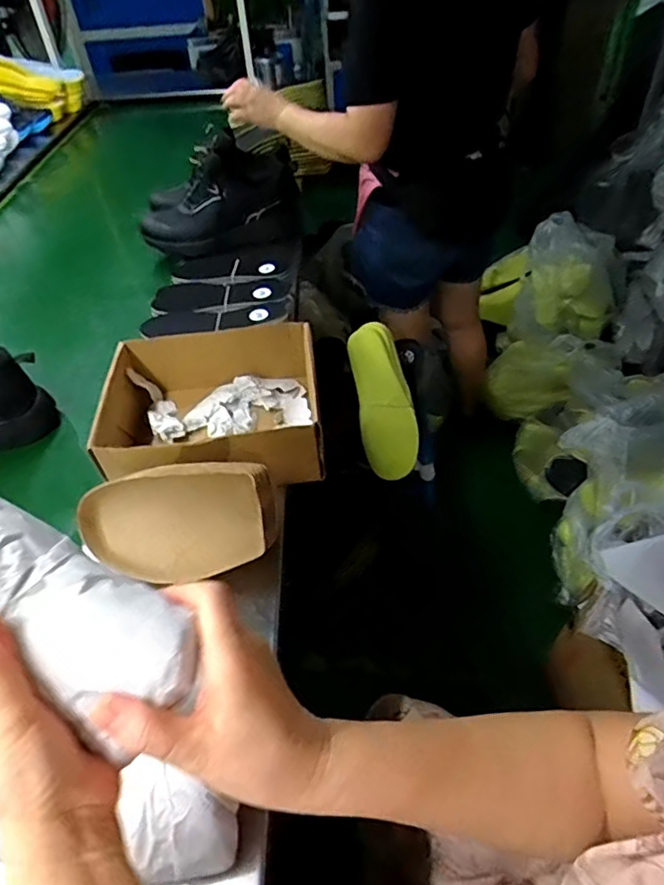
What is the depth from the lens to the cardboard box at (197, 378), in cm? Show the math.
Edges: (89, 434), (322, 434)
Physical size parallel to the image plane: about 31.1 cm
Apparent size = 322 - 89 = 233 px
Focal length: about 560 px
Distance from the camera = focal length * physical size / apparent size = 560 * 31.1 / 233 = 74.7 cm
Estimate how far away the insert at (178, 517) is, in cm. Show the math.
Edges: (81, 539), (278, 503)
Physical size parallel to the image plane: about 21.2 cm
Apparent size = sqrt((278 - 81)^2 + (539 - 503)^2) = 200 px
Distance from the camera = focal length * physical size / apparent size = 560 * 21.2 / 200 = 59.4 cm
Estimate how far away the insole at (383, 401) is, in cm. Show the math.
Edges: (371, 322), (397, 481)
Physical size parallel to the image plane: about 30.6 cm
Apparent size = sqrt((397 - 371)^2 + (481 - 322)^2) = 161 px
Distance from the camera = focal length * physical size / apparent size = 560 * 30.6 / 161 = 106.4 cm
